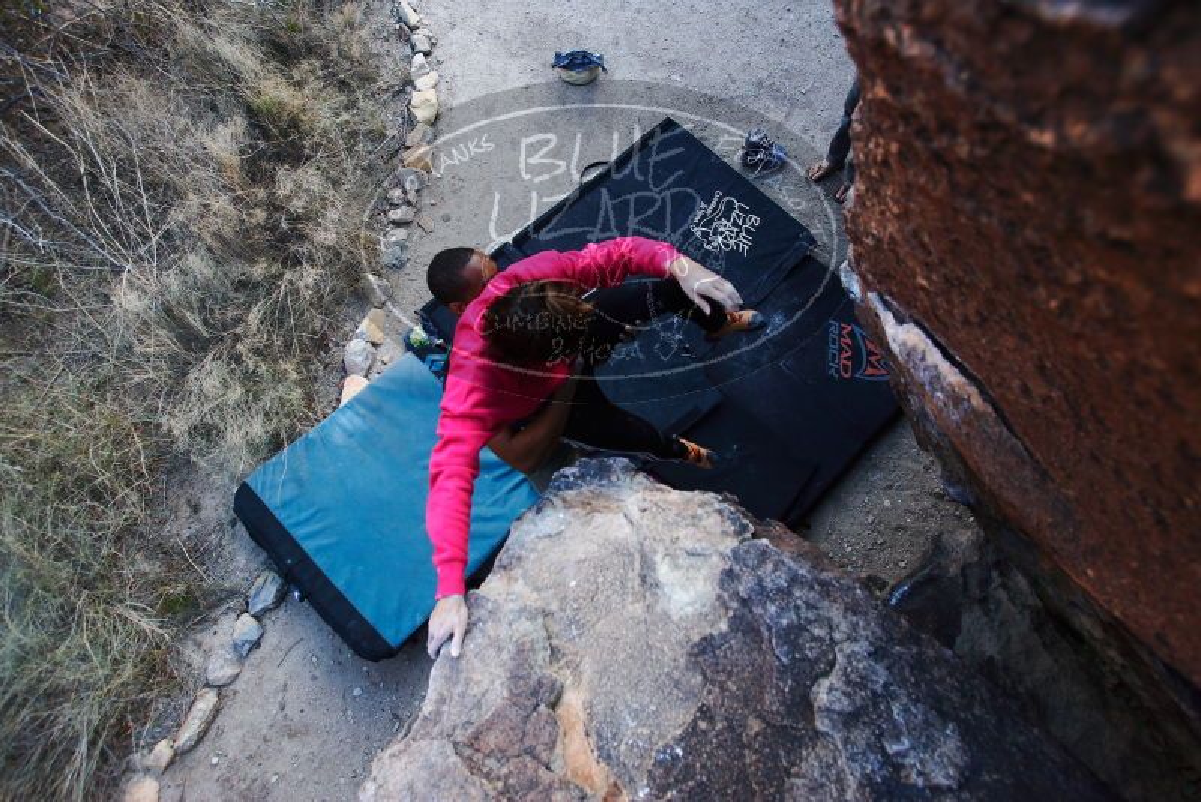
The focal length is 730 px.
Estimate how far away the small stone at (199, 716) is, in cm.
283.6
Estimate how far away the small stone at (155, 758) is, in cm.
276.6
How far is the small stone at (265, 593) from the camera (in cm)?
302.0
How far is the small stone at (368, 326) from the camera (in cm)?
350.4
